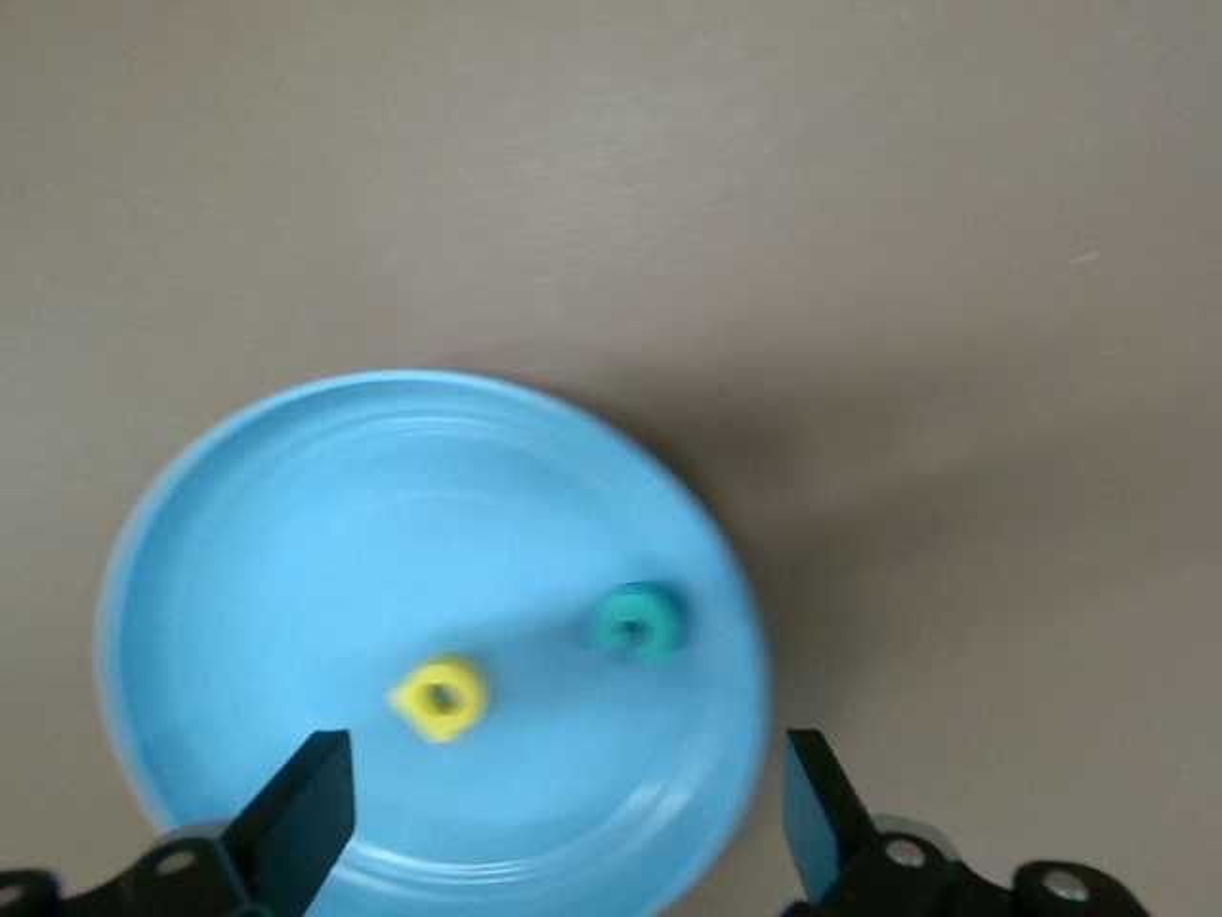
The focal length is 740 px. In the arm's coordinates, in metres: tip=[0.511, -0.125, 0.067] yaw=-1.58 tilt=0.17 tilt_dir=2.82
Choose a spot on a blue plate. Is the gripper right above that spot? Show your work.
Blue plate: at (375, 524)
Spot straight below the gripper: (594, 615)
Offset right in the picture ≈ -0.067 m
Offset up in the picture ≈ 0.028 m
Picture right, in the arm's axes = (cos(yaw), sin(yaw)) = (cos(-1.58), sin(-1.58)) = (-0.009, -1.000)
Picture up, in the arm's axes = (-sin(yaw), cos(yaw)) = (1.000, -0.009)
Move = offset right · picture right + offset up · picture up = -0.067 · (-0.009, -1.000) + 0.028 · (1.000, -0.009) = (0.029, 0.067) m
Goal = tip + move = (0.511, -0.125) + (0.029, 0.067) = (0.540, -0.058) m
Length of the move = √(0.029² + 0.067²) = 0.073 m
Lined up (within 0.02 m)? 0.073 ≥ 0.02, so no
